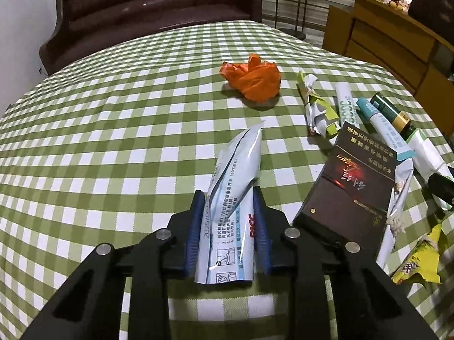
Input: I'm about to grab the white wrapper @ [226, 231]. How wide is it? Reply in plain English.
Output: Looks like 2.6 cm.
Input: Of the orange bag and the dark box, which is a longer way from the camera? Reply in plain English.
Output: That's the orange bag.
